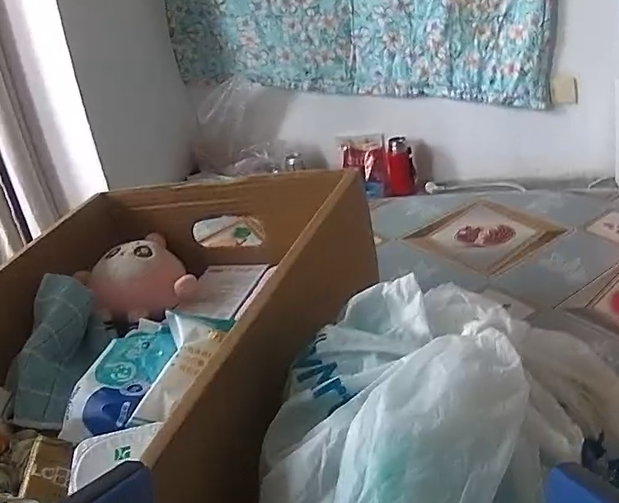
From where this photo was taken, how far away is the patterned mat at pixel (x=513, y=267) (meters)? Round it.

0.61

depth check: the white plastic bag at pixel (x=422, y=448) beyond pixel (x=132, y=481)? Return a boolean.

true

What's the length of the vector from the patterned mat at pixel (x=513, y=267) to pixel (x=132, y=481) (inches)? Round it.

22

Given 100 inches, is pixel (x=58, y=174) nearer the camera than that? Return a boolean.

true

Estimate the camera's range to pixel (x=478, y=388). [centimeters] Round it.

26

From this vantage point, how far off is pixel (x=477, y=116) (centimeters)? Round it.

184

